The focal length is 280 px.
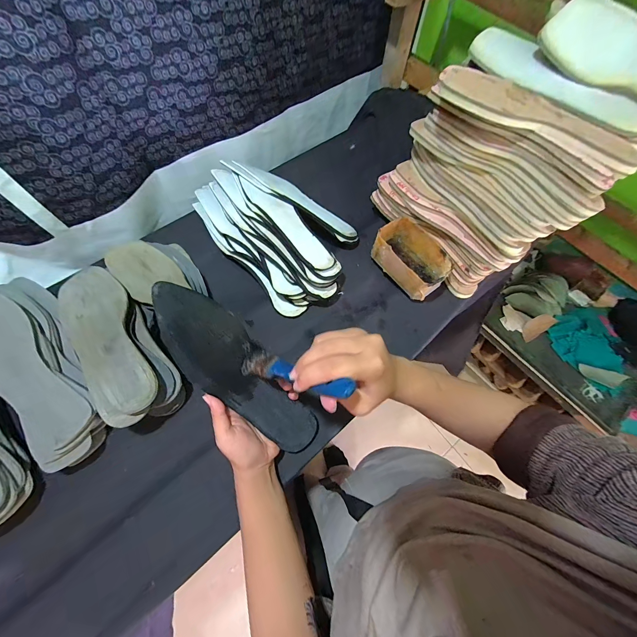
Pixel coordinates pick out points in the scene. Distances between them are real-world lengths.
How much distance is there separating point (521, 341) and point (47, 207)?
1.096 m

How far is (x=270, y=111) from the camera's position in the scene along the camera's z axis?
70.8 centimetres

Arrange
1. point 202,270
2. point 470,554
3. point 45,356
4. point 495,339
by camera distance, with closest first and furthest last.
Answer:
point 470,554 < point 45,356 < point 202,270 < point 495,339

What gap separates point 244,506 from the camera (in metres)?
0.318

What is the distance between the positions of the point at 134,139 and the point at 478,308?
898 mm

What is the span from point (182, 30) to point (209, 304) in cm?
52.8

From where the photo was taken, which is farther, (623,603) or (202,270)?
(202,270)

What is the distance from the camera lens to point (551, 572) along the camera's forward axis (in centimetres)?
17.8

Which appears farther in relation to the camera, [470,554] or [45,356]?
[45,356]

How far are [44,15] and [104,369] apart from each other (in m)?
0.478

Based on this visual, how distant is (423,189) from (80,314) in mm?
542

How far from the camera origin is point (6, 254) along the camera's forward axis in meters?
0.567

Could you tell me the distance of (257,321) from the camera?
461 millimetres

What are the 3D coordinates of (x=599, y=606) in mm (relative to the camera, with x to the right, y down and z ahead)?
(157, 161, 158)

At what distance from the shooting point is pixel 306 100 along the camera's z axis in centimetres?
75.4

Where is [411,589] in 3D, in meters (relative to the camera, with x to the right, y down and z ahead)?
(0.069, 0.200, 0.209)

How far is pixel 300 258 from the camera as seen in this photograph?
434 mm

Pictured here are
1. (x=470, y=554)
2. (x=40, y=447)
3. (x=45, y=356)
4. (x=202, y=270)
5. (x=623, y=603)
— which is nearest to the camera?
(x=623, y=603)

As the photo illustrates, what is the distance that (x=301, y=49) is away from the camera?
655 millimetres

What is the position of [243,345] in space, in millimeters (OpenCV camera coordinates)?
(-88, 32, 331)

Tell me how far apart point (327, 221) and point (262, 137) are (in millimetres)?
413

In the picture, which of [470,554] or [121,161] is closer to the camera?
[470,554]

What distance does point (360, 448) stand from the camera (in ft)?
3.877
